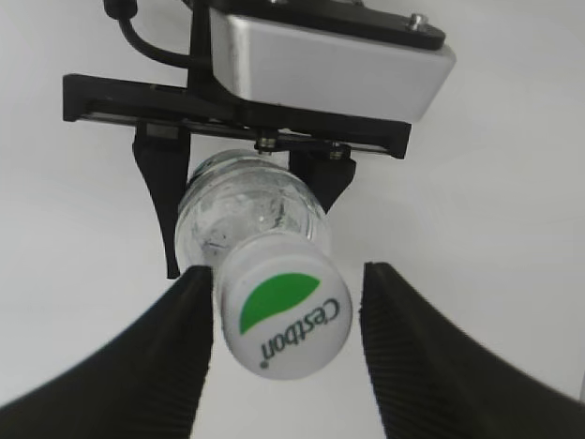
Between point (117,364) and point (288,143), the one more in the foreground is point (117,364).
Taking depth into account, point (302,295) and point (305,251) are 0.010 m apart.
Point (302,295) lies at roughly 0.109 m from the camera.
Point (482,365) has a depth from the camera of 0.076 m.
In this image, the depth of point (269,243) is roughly 0.117 m.
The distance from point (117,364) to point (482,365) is 0.059 m.
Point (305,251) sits 0.113 m from the camera.
